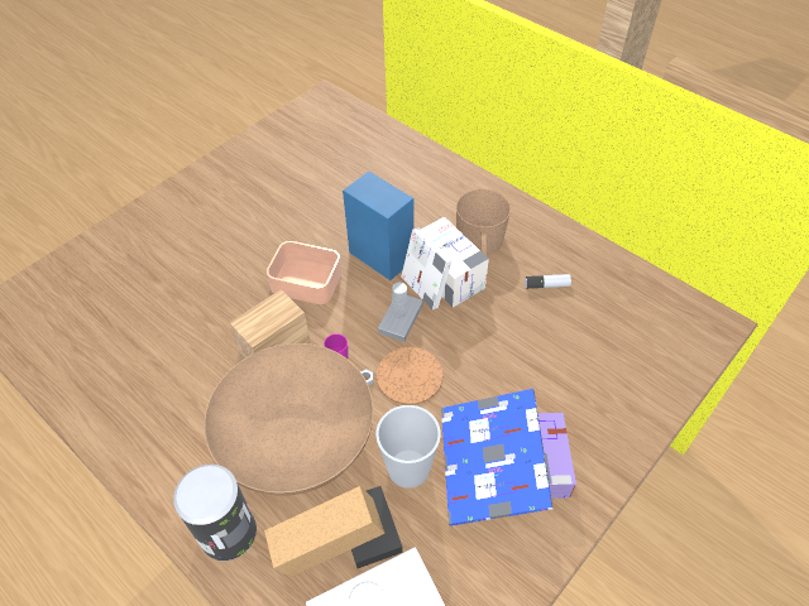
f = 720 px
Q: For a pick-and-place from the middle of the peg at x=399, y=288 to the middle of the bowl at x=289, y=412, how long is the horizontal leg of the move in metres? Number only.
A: 0.23
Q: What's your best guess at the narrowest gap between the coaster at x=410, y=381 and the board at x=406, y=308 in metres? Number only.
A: 0.01
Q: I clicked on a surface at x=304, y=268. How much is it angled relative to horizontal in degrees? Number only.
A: 0
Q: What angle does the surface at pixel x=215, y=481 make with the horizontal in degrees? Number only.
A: 0
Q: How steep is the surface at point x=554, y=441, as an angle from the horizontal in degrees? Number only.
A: 0
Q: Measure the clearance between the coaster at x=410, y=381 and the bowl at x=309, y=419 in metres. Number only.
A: 0.05
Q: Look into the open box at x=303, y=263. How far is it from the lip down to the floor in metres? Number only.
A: 0.04
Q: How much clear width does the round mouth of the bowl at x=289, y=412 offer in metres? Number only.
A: 0.20
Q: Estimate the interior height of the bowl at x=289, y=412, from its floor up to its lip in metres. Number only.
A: 0.06
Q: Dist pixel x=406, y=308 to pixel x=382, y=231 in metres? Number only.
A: 0.11
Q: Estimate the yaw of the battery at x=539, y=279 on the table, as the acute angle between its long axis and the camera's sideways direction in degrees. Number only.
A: 4
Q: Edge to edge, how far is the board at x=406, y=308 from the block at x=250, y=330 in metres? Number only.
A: 0.10
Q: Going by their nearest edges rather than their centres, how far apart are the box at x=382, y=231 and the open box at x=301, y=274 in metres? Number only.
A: 0.03
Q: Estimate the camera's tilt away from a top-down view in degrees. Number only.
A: 38
